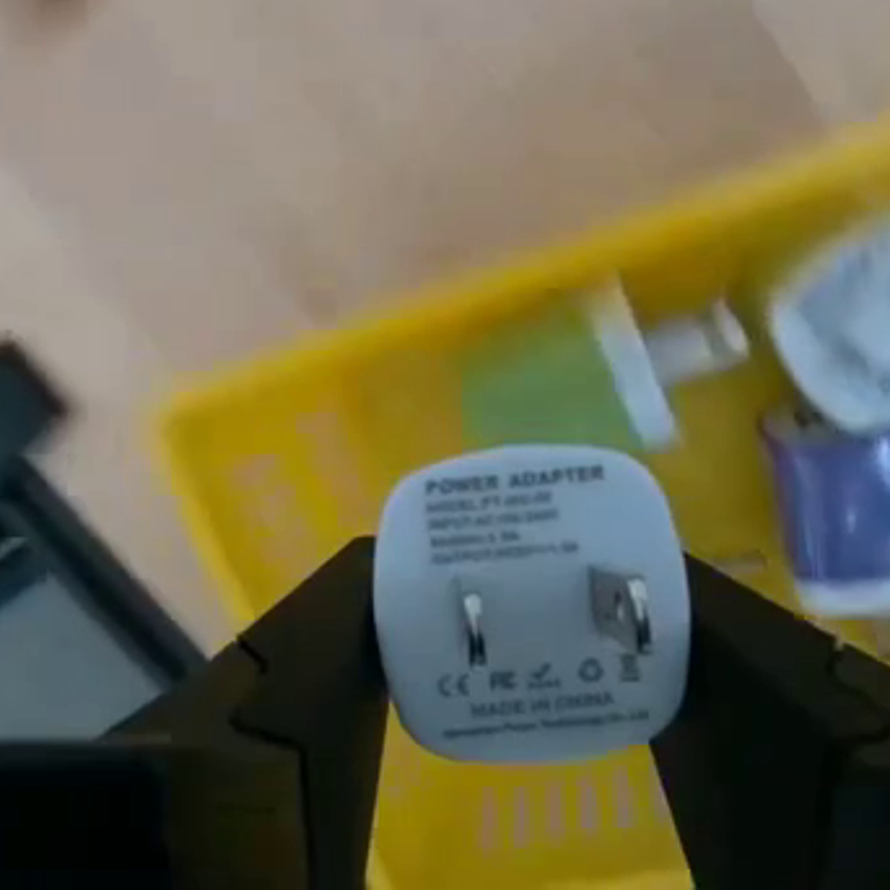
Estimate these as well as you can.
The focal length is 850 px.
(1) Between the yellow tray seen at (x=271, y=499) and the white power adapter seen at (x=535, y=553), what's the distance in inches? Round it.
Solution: 4 inches
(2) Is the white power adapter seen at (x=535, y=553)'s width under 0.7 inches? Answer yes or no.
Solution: No
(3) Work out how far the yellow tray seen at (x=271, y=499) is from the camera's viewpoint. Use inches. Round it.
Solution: 7 inches
